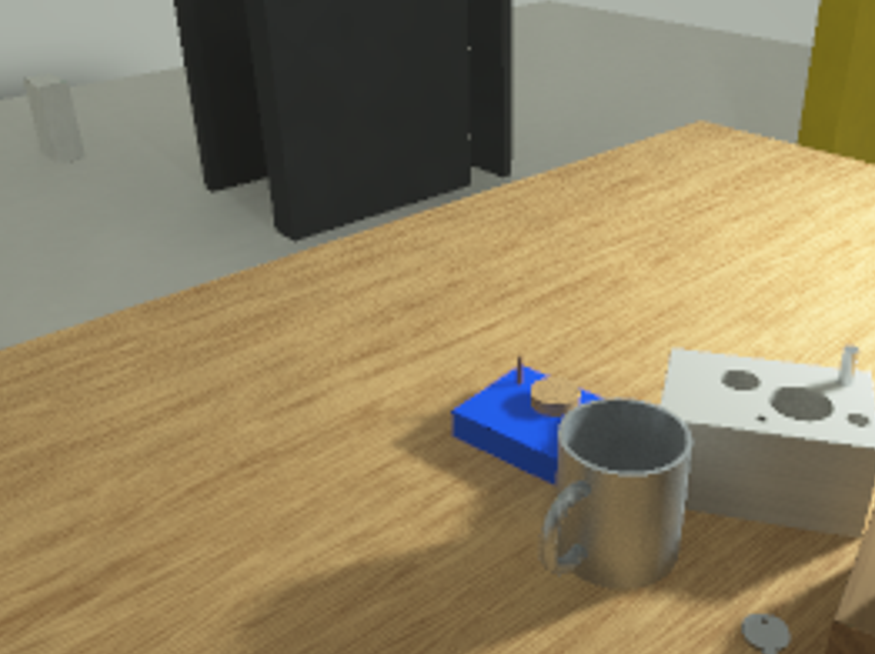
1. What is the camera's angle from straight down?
61°
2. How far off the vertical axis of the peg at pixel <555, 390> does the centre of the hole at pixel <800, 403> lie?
17 centimeters
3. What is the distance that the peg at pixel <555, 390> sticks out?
1 centimeter
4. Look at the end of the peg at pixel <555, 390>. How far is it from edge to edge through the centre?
4 centimeters
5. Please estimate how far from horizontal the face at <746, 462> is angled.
90°
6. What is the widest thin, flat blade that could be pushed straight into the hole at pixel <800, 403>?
4 centimeters
